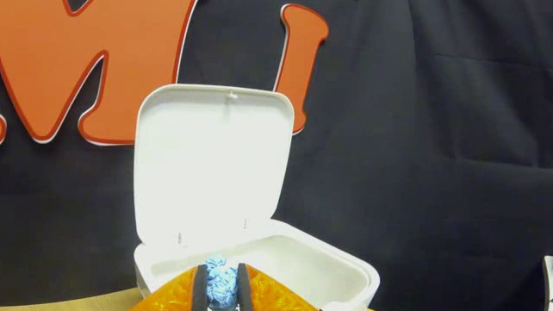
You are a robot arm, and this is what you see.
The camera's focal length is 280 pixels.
<question>Could you estimate how far the point at (197,227) is from the camera? A rough figure will do.</question>
<answer>31 cm</answer>
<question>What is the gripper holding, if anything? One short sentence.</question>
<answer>It is holding a crumpled light-blue item.</answer>
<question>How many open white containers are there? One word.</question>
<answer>One</answer>
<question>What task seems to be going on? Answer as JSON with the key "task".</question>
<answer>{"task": "putting a crumpled light-blue item into a white box"}</answer>
<question>Can you tell me whether the point at (431,222) or the bin at (333,281) is closer to the camera?</question>
<answer>The bin at (333,281)</answer>
